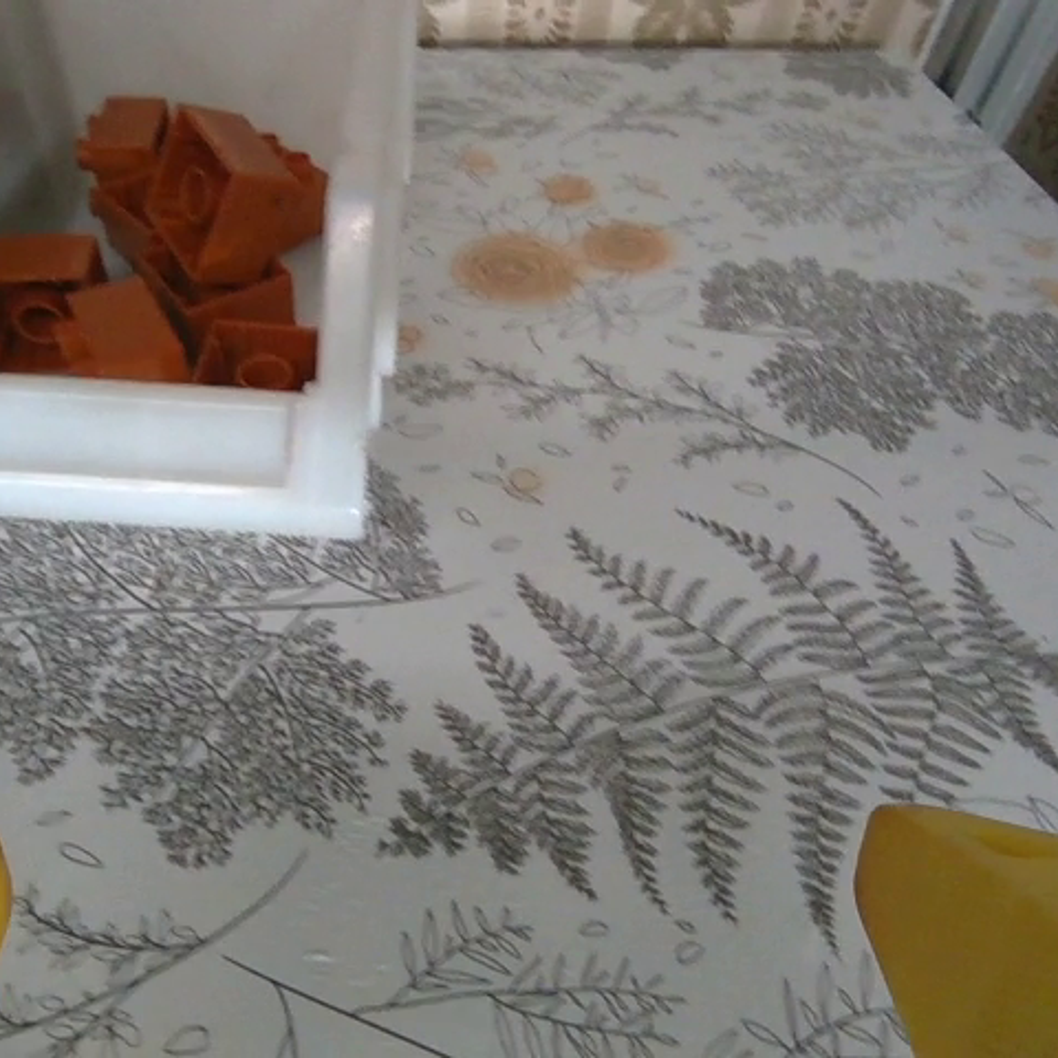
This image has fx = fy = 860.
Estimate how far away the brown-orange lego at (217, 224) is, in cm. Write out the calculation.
Physical size ≈ 4.4 cm
Opposite edges: (199, 283), (249, 123)
Size in pixels = √((249 − 199)² + (283 − 123)²) = 168 px
Distance from the camera = focal length × physical size / size in pixels = 860 × 4.4 / 168 = 22.5 cm
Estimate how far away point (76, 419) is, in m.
0.17
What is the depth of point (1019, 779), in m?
0.17
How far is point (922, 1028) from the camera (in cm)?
8.4
